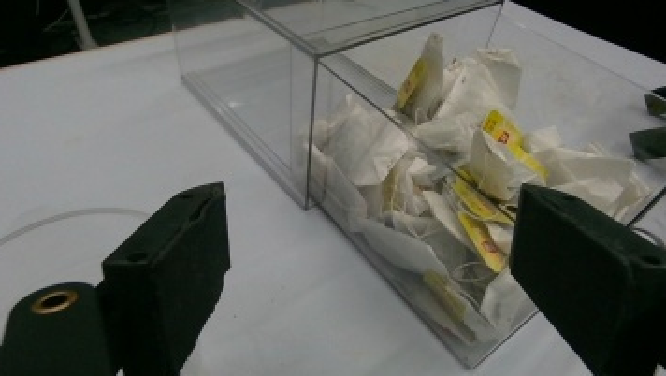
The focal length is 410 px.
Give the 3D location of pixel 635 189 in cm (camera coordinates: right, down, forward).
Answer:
(15.9, 0.1, 21.2)

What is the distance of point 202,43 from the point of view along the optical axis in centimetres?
28.3

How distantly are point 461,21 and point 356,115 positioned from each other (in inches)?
3.85

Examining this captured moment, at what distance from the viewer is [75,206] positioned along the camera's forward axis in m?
0.250

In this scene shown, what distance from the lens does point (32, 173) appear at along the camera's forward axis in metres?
0.266

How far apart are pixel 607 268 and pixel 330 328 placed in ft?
0.530

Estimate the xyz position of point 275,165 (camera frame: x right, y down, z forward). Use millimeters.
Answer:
(-38, -15, 269)

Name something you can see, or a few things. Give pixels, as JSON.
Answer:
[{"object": "box", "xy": [309, 25]}, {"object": "tea bags", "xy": [444, 159]}]

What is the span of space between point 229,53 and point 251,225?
10.9 centimetres

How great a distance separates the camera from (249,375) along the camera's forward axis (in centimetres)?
19.2

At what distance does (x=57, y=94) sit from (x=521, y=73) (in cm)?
35.2

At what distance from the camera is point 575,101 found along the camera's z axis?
244 mm

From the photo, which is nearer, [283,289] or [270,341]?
[270,341]

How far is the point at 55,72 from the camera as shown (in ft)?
1.144

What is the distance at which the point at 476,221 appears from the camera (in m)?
0.191

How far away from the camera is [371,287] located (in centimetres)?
23.0

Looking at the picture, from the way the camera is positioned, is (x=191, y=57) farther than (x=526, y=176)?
Yes

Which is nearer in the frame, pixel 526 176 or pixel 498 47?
pixel 526 176
